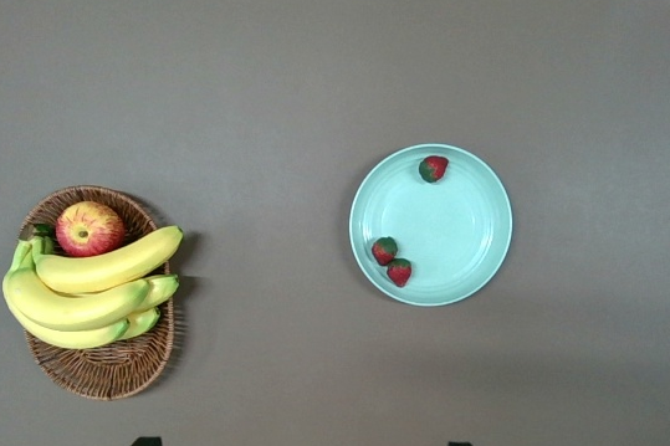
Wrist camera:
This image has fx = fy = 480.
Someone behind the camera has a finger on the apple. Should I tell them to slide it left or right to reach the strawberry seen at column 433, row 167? Right
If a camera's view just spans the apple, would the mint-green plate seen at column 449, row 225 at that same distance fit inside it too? No
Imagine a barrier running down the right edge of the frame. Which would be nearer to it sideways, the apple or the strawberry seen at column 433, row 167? The strawberry
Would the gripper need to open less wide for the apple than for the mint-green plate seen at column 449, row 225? Yes
